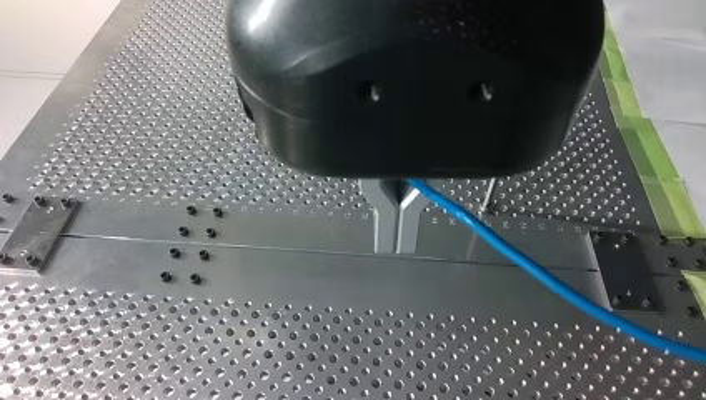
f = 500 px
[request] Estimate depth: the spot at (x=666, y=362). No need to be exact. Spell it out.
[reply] forty-seven centimetres
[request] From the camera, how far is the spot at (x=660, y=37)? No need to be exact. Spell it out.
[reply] eighty-five centimetres
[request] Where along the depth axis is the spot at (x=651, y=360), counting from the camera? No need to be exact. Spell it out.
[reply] forty-seven centimetres
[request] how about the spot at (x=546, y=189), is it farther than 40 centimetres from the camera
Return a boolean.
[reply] true
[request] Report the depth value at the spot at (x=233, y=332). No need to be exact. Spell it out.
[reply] forty-eight centimetres
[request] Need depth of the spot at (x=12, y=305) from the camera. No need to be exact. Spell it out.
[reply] forty-nine centimetres
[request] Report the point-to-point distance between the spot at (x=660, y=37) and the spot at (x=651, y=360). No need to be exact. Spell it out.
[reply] sixty-three centimetres
